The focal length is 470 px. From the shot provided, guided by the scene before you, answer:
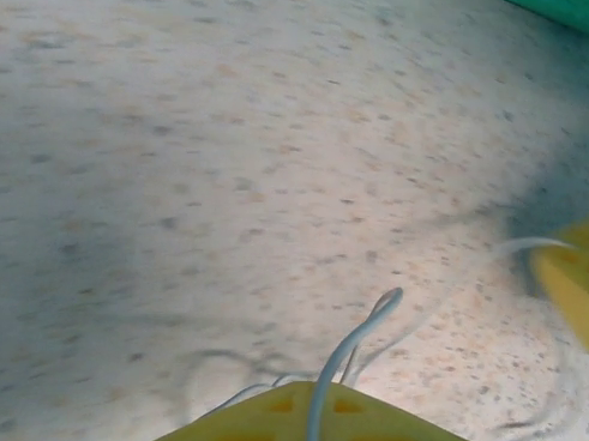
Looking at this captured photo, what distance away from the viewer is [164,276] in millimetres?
141

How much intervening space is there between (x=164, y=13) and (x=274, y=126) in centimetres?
4.8

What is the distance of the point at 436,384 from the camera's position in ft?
0.582

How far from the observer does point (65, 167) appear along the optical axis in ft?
0.436

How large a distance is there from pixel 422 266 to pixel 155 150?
107 mm

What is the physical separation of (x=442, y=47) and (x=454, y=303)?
0.106m

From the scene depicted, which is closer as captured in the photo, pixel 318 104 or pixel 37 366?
pixel 37 366

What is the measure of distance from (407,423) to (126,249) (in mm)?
97

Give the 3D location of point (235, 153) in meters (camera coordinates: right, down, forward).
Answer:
(-0.019, -0.022, 0.154)

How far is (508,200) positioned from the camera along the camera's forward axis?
20.2 centimetres

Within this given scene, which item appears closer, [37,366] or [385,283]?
[37,366]

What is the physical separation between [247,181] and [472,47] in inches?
4.77

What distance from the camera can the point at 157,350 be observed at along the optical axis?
138 millimetres

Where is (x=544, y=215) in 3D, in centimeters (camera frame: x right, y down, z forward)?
(11.5, -0.3, 21.1)

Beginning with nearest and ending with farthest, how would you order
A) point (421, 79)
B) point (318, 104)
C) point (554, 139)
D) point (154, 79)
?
point (154, 79) < point (318, 104) < point (421, 79) < point (554, 139)

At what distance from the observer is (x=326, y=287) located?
16.2 centimetres

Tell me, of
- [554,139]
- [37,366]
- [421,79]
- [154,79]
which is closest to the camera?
[37,366]

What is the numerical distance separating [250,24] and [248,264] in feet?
0.266

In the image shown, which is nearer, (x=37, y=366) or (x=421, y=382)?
(x=37, y=366)

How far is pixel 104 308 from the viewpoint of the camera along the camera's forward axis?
133 millimetres

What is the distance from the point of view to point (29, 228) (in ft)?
0.419

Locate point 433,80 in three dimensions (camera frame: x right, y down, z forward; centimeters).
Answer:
(5.7, -5.7, 19.1)

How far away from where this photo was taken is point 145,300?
0.452 ft
